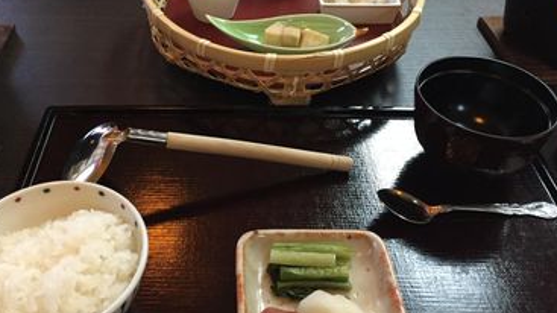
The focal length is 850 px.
> What's the span of the metal spoon at (x=113, y=135) along its longest direction? A rough figure will do.
My estimate is 21 cm.
> Hey, which is nearer the camera, the small ceramic dish at (x=298, y=20) or the white rice bowl at (x=47, y=269)?
The white rice bowl is closest.
